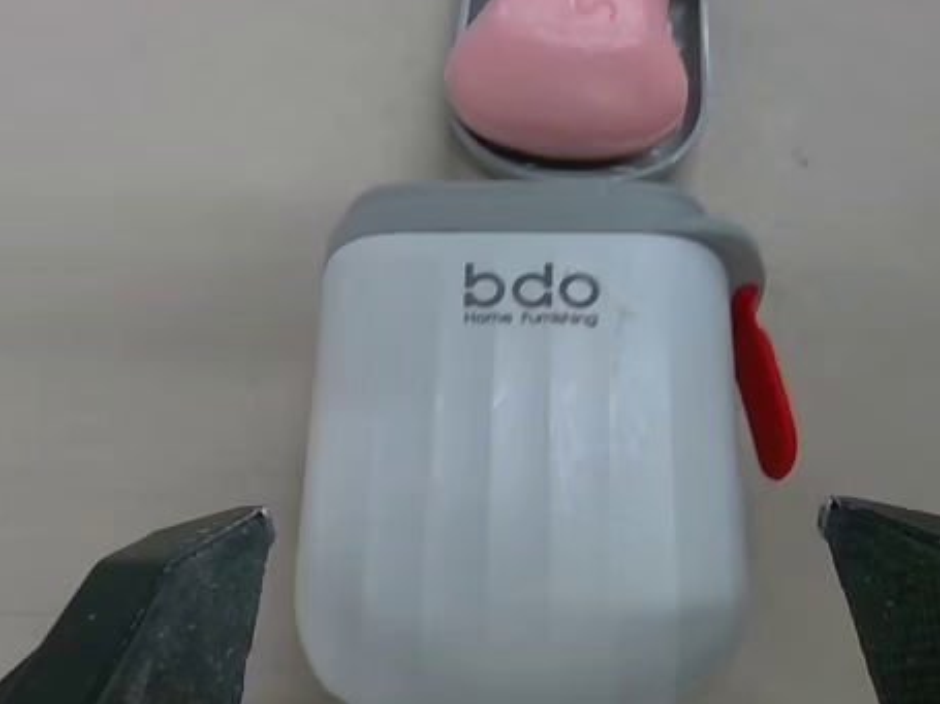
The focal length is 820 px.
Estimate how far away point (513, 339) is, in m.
0.12
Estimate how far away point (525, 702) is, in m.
0.10
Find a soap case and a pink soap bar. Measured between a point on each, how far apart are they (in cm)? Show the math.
Soap case: at (686, 11), depth: about 18.2 cm
Pink soap bar: at (567, 73), depth: about 15.2 cm
Difference in the image plane: about 4.1 cm
Depth difference = 18.2 - 15.2 = 3.0 cm
Straight-line distance = sqrt(difference in the image plane^2 + depth difference^2) = sqrt(4.1^2 + 3.0^2) = 5.1 cm
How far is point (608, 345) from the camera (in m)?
0.12
